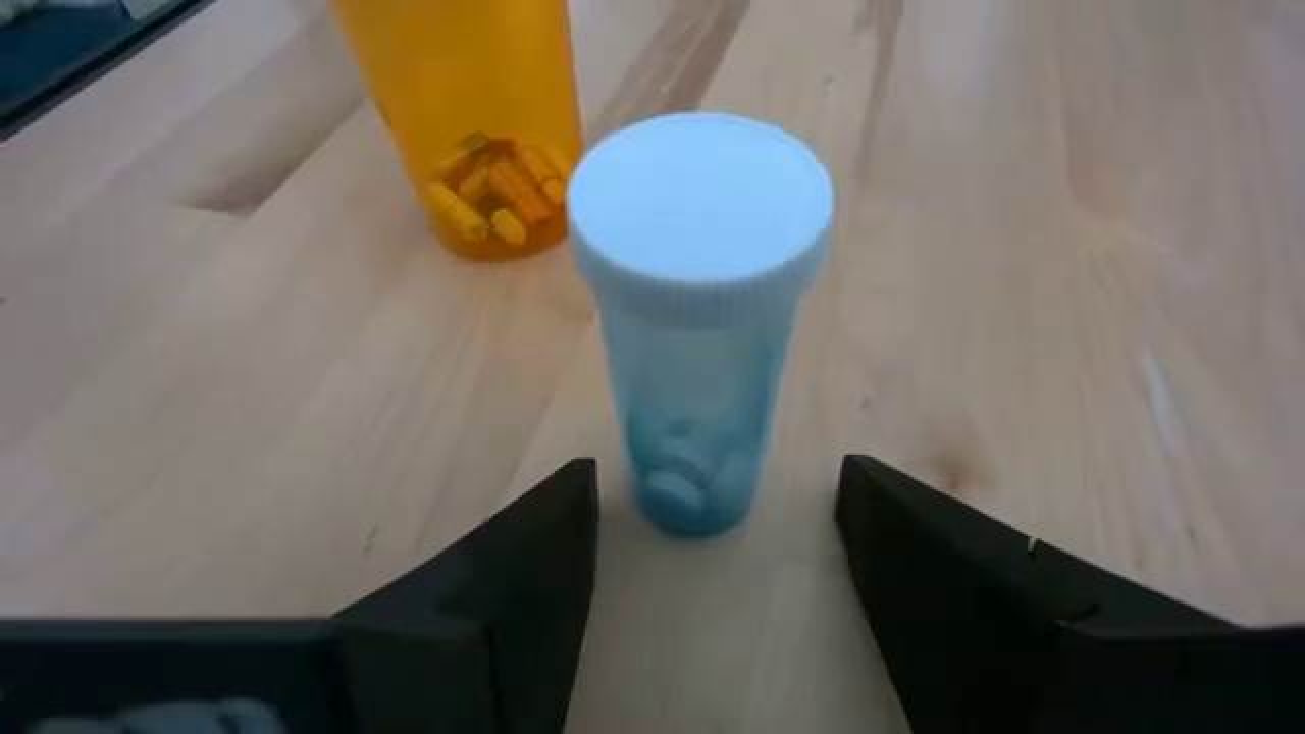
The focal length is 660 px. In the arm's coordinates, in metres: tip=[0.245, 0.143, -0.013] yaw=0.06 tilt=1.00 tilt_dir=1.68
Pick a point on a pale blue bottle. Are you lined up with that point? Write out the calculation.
Pale blue bottle: pixel (696, 317)
Where the gripper would land if lowered straight down: (718, 483)
Gap right in the image ≈ -0.004 m
Gap up in the image ≈ -0.010 m (measured parallel to the ground, though from here the point appears above the landing spot)
Image right, in the arm's axes = (cos(yaw), sin(yaw)) = (cos(0.06), sin(0.06)) = (0.998, 0.060)
Image up, in the arm's axes = (-sin(yaw), cos(yaw)) = (-0.060, 0.998)
Move = gap right * image right + gap up * image up = -0.004 * (0.998, 0.060) + (-0.010) * (-0.060, 0.998) = (-0.003, -0.010) m
Target = tip + move = (0.245, 0.143) + (-0.003, -0.010) = (0.242, 0.133) m
Distance to move = sqrt((-0.003)^2 + (-0.010)^2) = 0.010 m
Lined up (within 0.02 m)? 0.010 < 0.02, so yes
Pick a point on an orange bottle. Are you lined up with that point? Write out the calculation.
Orange bottle: pixel (459, 113)
Where the gripper would land if lowered straight down: (718, 483)
Gap right in the image ≈ -0.044 m
Gap up in the image ≈ 0.058 m
Image right, in the arm's axes = (cos(yaw), sin(yaw)) = (cos(0.06), sin(0.06)) = (0.998, 0.060)
Image up, in the arm's axes = (-sin(yaw), cos(yaw)) = (-0.060, 0.998)
Move = gap right * image right + gap up * image up = -0.044 * (0.998, 0.060) + 0.058 * (-0.060, 0.998) = (-0.047, 0.055) m
Target = tip + move = (0.245, 0.143) + (-0.047, 0.055) = (0.198, 0.198) m
Distance to move = sqrt((-0.047)^2 + 0.055^2) = 0.072 m
Lined up (within 0.02 m)? 0.072 >= 0.02, so no
